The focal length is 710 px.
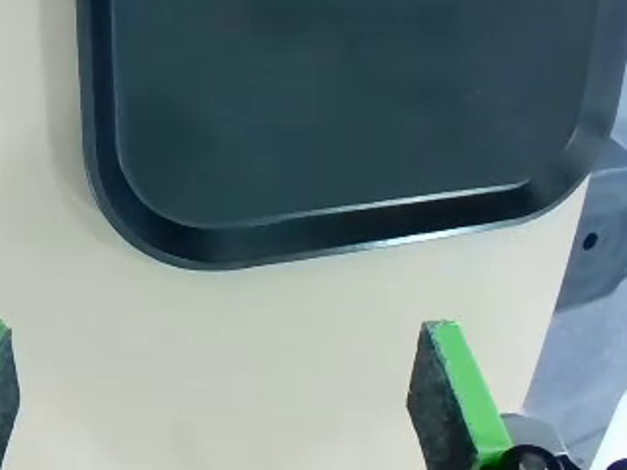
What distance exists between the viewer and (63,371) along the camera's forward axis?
31.0 centimetres

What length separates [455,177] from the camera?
340mm

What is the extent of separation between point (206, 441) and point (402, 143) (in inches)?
7.30

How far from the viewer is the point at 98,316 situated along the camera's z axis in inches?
11.93

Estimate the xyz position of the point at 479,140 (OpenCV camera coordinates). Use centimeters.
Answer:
(8.1, -4.5, 33.5)

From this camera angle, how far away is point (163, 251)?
0.28 m

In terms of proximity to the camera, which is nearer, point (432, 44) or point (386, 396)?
point (432, 44)

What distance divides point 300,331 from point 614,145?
0.95 metres

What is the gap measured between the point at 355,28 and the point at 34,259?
0.16m

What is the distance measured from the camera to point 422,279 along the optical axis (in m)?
0.37

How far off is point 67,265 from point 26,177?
0.04m

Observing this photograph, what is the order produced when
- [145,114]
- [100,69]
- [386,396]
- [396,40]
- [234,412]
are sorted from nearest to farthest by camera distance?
[100,69] < [145,114] < [396,40] < [234,412] < [386,396]

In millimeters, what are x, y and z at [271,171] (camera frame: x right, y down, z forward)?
(-18, -27, 298)

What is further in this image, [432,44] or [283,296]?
[283,296]

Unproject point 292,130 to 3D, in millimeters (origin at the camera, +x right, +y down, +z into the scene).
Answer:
(-8, -43, 293)

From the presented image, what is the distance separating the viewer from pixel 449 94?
1.038 feet

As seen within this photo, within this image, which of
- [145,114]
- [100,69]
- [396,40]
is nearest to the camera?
[100,69]

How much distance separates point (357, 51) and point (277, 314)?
131 mm

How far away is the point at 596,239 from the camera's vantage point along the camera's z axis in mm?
1141

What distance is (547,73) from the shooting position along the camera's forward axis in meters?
0.33

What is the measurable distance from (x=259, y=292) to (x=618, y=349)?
2006 mm

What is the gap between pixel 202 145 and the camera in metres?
0.28
